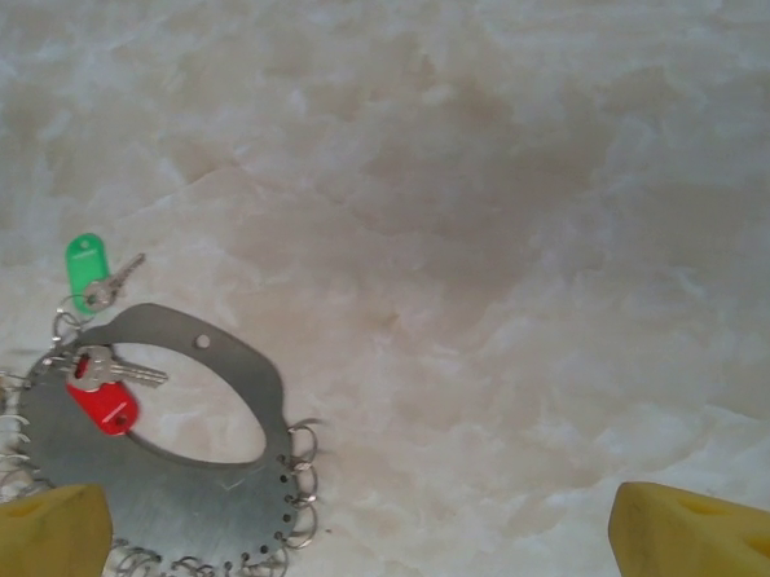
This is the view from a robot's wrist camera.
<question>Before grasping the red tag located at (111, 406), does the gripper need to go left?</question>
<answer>Yep.</answer>
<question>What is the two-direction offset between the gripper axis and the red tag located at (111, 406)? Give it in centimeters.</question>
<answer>13.1 centimeters left, 8.9 centimeters down.</answer>
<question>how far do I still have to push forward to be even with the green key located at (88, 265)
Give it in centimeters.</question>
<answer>20.8 centimeters.</answer>
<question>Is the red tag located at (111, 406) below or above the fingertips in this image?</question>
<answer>Above.</answer>
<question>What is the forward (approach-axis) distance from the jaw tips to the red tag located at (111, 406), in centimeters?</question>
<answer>15.4 centimeters.</answer>
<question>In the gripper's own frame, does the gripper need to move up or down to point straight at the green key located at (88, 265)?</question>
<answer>Down.</answer>
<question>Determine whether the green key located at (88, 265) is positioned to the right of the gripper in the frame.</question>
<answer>Nope.</answer>
